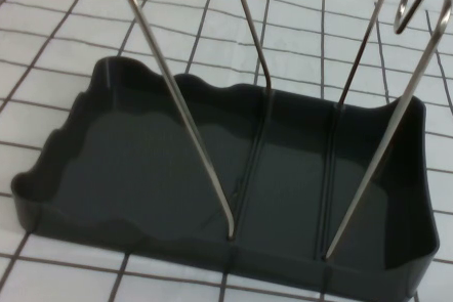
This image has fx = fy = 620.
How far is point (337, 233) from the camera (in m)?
0.352
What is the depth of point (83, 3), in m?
0.496
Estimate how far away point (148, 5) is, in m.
0.512
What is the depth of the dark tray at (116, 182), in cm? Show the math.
Physical size ≈ 21.9 cm
Opposite edges: (41, 151), (430, 205)
Size in the image = √((430 − 41)² + (205 − 151)²) = 393 px
Distance = focal length × physical size / size in the image = 620 × 21.9 / 393 = 34.5 cm
